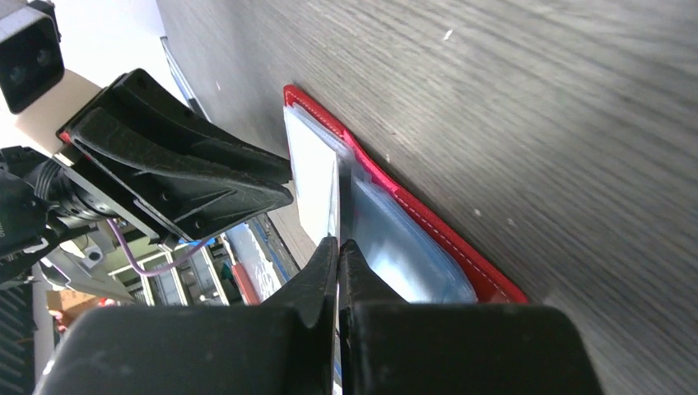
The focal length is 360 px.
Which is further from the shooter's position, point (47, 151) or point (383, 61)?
point (47, 151)

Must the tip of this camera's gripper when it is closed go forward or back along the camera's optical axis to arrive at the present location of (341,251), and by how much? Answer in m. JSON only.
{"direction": "back", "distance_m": 0.021}

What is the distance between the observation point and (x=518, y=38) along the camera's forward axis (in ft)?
0.25

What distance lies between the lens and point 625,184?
0.07 metres

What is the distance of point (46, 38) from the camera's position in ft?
0.61

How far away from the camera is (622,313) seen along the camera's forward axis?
7.9 centimetres

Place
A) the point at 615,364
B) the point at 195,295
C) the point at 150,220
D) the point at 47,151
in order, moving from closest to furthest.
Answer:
1. the point at 615,364
2. the point at 47,151
3. the point at 150,220
4. the point at 195,295

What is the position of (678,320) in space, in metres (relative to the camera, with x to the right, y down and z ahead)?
(0.066, 0.023, 0.069)

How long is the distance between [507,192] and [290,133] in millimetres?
136

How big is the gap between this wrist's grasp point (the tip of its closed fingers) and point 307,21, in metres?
0.10

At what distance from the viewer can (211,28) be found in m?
0.31

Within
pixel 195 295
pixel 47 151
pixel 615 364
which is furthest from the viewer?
pixel 195 295

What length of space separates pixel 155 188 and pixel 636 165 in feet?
0.76

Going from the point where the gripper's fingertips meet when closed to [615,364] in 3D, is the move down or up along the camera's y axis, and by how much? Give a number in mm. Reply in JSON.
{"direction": "down", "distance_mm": 21}

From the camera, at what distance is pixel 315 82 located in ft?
0.56

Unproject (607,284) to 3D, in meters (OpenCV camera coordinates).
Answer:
(0.059, 0.019, 0.079)

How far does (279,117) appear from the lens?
23.8cm

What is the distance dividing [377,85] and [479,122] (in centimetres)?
4.7

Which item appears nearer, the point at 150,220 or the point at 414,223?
the point at 414,223

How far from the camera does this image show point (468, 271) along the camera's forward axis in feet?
0.38

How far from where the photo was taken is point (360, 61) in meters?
0.13

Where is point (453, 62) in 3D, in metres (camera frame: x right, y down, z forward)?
(0.029, -0.037, 0.095)

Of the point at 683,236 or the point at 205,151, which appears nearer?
the point at 683,236

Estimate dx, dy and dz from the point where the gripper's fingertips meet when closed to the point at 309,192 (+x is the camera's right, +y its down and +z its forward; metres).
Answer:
(-0.018, -0.024, 0.061)

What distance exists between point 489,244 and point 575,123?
4.6 cm

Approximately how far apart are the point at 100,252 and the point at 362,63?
105.2cm
